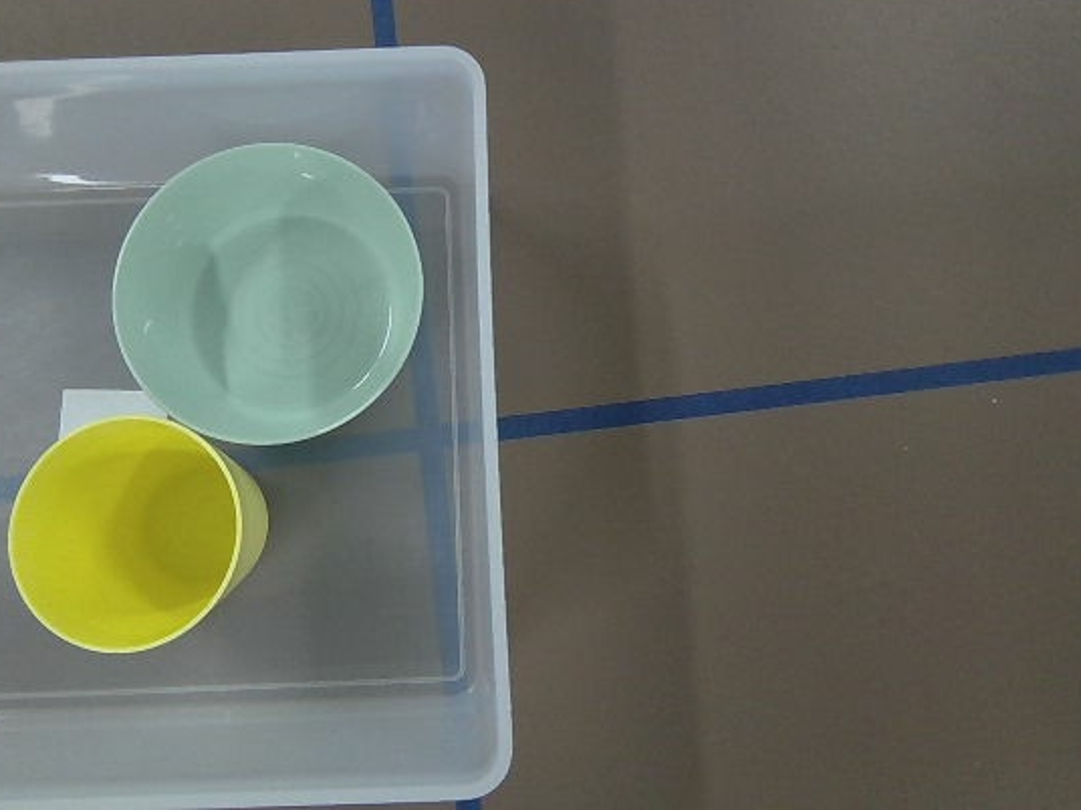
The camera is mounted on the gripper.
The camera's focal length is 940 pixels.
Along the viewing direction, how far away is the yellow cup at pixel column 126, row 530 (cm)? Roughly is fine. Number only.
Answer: 37
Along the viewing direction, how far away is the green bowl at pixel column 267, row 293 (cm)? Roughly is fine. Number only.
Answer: 41
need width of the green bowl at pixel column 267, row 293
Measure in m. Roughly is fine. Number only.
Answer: 0.12
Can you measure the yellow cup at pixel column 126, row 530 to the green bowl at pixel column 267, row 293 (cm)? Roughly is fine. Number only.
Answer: 11
